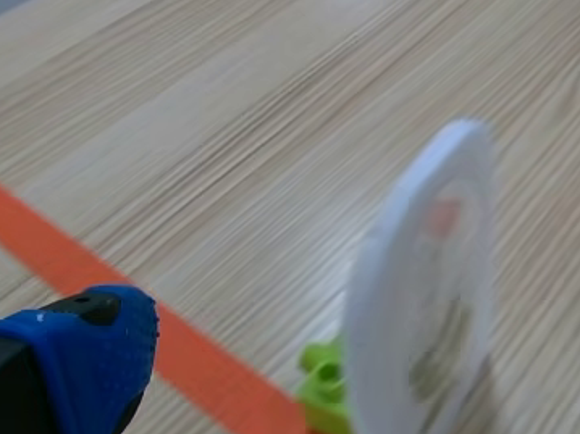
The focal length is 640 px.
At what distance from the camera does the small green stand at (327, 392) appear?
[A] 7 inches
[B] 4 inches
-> [A] 7 inches
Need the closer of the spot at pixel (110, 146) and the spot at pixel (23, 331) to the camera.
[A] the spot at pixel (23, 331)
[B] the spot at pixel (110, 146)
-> [A] the spot at pixel (23, 331)
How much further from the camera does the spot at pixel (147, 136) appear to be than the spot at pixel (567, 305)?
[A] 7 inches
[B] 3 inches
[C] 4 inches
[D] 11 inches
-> [C] 4 inches
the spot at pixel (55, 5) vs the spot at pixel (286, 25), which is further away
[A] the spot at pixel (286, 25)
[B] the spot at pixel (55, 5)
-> [B] the spot at pixel (55, 5)
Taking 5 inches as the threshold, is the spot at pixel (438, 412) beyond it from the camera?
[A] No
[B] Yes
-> [B] Yes
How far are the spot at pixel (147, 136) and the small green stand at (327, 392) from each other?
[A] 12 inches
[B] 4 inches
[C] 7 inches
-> [C] 7 inches
